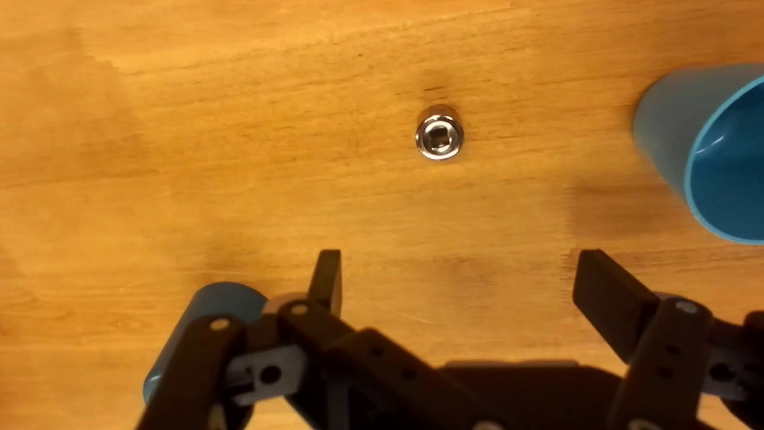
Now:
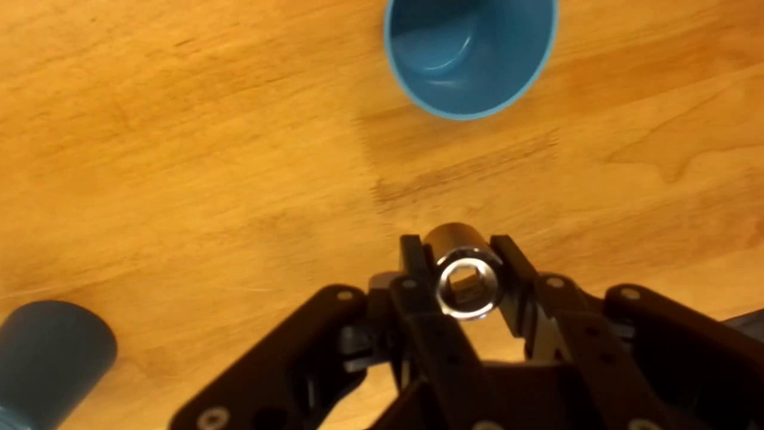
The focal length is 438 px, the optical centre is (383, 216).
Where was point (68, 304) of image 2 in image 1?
[253, 290]
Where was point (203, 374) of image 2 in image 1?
hidden
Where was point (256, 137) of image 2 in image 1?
[469, 184]
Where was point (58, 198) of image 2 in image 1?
[276, 201]
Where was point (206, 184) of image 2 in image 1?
[407, 217]
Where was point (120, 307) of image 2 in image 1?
hidden
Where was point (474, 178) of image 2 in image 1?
[673, 268]
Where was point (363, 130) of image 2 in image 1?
[576, 199]
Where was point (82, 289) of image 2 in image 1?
[268, 281]
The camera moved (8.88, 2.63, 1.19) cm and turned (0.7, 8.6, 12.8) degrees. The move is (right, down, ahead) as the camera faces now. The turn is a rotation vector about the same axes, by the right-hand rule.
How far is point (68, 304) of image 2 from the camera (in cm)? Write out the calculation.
In image 1: (253, 290)
Lens distortion: small
Without the rotation = (253, 290) rotated by (-0.7, -8.6, -12.8) degrees = (200, 336)
Disparity in x = 200 - 68 = 132 px
Pixels from centre = 200 - 383 = -183 px
Depth = (focal length * move right - pixels from centre * move ahead) / disparity = (438 * 8.88 - (-183) * 1.19) / 132 = (3889.44 - (-217.77)) / 132 = 4107.21 / 132 = 31.1 cm
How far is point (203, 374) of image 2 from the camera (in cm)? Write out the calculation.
In image 1: hidden, so can't triangulate
Estimated depth ~ 35.1 cm
